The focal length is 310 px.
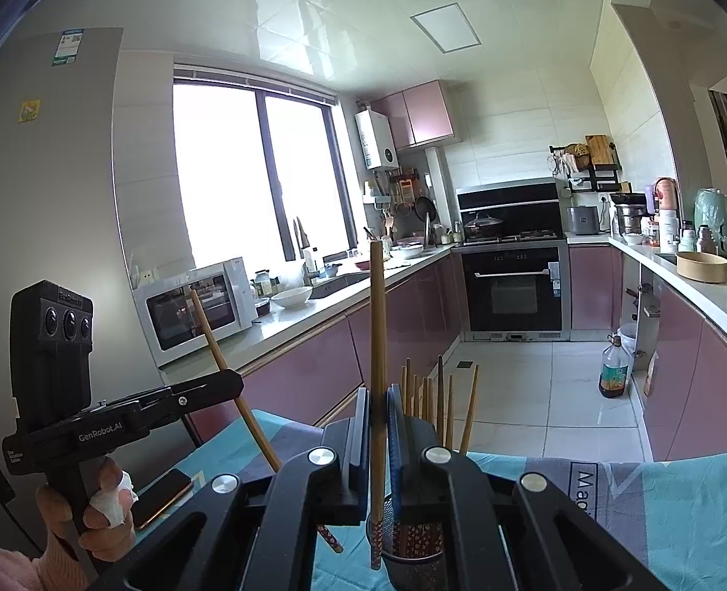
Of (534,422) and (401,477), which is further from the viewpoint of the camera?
(534,422)

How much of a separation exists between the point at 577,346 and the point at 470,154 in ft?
5.757

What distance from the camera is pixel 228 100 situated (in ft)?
4.569

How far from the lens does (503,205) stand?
217.9 centimetres

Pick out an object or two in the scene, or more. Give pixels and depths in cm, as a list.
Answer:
- phone (164,497): 33.4 cm
- holder (417,573): 16.3 cm

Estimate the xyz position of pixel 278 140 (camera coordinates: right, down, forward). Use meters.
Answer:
(-0.540, -0.991, 1.744)

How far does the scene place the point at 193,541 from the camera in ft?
0.147

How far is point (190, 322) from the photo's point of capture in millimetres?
812

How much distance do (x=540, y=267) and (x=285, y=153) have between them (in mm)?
1828

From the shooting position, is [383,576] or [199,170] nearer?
[383,576]

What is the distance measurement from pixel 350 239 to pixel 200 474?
81.01 inches

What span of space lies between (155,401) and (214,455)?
1.405ft

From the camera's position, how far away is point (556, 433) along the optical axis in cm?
109.9

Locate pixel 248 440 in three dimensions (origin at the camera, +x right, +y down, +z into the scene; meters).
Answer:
(-0.207, 0.253, 0.480)

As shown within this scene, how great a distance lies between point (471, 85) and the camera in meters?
2.126

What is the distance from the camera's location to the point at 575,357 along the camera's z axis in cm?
162.7

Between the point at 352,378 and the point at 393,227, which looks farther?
the point at 393,227

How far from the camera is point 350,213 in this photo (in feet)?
7.515
